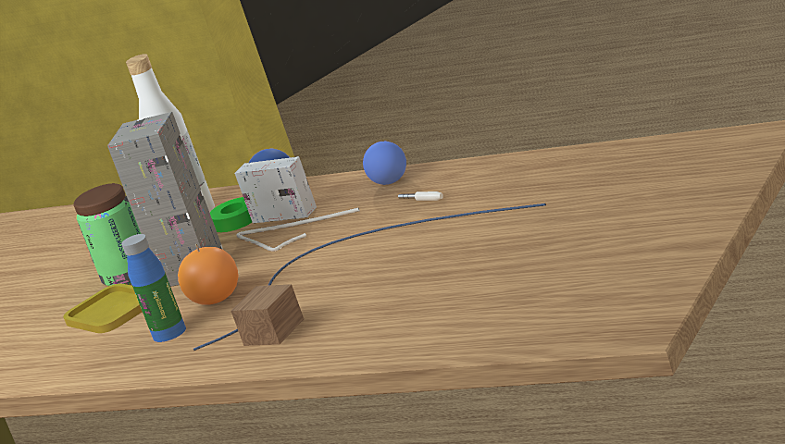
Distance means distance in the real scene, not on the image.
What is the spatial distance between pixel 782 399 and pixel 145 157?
151.9 centimetres

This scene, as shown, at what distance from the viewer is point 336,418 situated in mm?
4351

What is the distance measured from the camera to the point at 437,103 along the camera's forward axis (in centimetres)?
582.2

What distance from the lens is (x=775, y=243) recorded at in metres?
4.46

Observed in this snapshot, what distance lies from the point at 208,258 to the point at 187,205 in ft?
0.36

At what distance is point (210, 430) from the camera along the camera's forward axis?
14.675ft

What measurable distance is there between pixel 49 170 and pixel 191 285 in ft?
9.39

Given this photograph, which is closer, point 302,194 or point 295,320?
point 295,320

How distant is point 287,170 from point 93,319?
31.5cm

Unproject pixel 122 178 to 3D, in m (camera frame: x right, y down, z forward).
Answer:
(-0.335, -0.055, 2.813)

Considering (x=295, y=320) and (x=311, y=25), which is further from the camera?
(x=311, y=25)

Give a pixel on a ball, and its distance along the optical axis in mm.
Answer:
(384, 163), 2927 mm

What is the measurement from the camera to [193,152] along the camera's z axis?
120.12 inches

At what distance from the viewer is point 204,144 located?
208.83 inches

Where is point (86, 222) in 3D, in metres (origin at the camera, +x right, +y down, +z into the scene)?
(-0.390, 0.001, 2.885)

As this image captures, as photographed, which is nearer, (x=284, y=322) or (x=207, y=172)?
(x=284, y=322)

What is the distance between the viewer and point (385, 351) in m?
2.50

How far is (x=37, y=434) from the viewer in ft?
15.45
